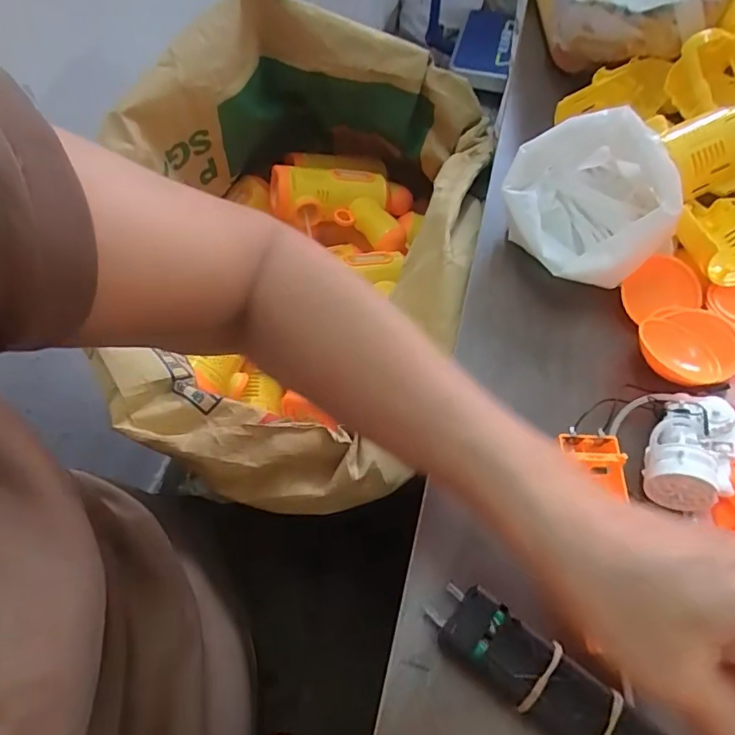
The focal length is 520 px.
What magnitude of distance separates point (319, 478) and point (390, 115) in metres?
0.46

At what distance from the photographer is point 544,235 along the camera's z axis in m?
0.36

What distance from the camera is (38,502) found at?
0.18m

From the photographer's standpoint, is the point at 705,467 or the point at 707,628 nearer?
the point at 707,628

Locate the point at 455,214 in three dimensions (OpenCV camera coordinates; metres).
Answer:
(0.075, -0.130, 0.439)

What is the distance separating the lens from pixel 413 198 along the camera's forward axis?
66.9 centimetres

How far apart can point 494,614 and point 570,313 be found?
0.21 m

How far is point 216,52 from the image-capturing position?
1.536 ft

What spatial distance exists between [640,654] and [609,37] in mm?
501

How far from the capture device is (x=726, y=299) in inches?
14.16

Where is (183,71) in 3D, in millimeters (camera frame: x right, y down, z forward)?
(-161, -259, 452)

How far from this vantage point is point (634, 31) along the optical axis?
453 mm

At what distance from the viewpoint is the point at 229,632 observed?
0.32 m

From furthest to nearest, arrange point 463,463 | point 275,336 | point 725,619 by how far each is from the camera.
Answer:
point 275,336
point 463,463
point 725,619

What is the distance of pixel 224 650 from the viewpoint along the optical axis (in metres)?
0.30

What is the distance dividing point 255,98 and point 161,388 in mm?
329

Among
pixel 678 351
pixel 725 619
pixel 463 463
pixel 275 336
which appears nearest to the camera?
pixel 725 619

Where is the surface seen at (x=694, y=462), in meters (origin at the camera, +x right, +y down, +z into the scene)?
(0.173, 0.050, 0.274)

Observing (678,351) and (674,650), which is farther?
(678,351)

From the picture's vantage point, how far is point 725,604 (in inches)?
6.35

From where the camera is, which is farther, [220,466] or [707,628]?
[220,466]

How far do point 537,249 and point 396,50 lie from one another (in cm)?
31.3

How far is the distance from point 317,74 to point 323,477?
1.419ft
